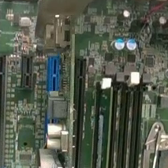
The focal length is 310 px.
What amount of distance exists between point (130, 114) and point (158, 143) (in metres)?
0.033

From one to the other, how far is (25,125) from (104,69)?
0.077 metres

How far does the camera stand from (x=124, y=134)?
257mm

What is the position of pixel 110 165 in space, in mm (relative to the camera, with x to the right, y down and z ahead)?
(21, 66, 255)

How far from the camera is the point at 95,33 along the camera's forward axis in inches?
10.04

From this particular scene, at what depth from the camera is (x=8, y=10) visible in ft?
0.795

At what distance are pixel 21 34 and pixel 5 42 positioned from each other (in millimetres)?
14

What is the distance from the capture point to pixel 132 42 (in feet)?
0.824

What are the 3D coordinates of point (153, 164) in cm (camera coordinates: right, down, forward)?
(5.6, 6.6, 25.8)

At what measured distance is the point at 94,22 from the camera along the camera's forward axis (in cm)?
25.5

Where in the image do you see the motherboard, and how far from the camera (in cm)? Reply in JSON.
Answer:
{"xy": [14, 111], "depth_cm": 24.2}

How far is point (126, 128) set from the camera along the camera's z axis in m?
0.257

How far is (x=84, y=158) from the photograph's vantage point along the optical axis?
251mm

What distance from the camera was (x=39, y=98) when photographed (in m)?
0.246

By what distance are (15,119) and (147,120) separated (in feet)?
0.353
